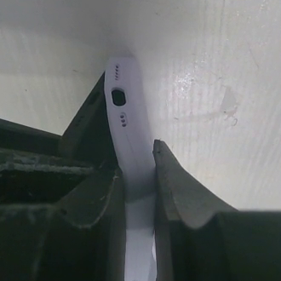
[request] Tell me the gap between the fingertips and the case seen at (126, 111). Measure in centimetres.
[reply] About 3.4 centimetres.
